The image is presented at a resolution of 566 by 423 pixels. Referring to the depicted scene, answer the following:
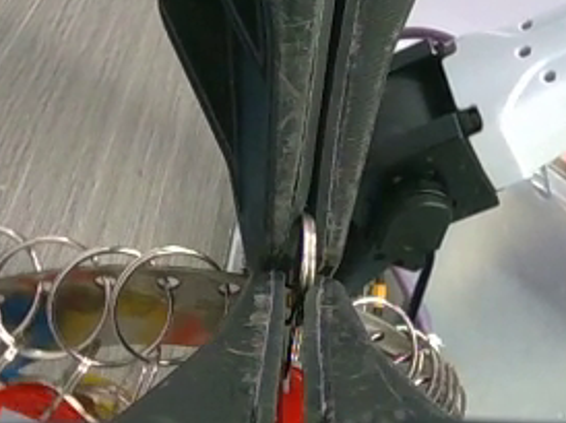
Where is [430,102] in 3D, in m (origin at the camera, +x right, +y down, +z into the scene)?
(0.069, -0.051, 0.376)

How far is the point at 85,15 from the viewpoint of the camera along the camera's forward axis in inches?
19.56

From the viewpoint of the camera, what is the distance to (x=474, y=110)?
1.183 feet

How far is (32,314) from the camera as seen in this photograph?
0.146 metres

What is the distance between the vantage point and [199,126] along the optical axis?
503mm

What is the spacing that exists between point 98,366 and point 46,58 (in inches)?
13.52

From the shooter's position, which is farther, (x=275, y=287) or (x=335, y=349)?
(x=275, y=287)

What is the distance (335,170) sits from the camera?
0.144 m

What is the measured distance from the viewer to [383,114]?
381 mm

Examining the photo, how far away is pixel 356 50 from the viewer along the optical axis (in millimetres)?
142

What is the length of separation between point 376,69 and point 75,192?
11.67 inches

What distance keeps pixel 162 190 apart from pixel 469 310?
243mm

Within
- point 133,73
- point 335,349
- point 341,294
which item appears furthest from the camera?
point 133,73

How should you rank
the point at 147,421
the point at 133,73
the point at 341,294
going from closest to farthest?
the point at 147,421 → the point at 341,294 → the point at 133,73

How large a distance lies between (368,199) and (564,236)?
15.78 inches

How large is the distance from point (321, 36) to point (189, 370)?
0.222ft

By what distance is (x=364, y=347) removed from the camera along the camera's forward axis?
4.14 inches

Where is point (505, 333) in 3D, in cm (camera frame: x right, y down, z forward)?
(15.9, 8.7, 57.6)

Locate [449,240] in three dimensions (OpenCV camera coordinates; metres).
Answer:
(0.124, 0.021, 0.603)

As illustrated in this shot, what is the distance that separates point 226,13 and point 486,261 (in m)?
0.498

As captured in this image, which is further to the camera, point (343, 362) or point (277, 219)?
point (277, 219)

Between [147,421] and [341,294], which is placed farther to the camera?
[341,294]

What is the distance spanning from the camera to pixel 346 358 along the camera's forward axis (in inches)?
3.96
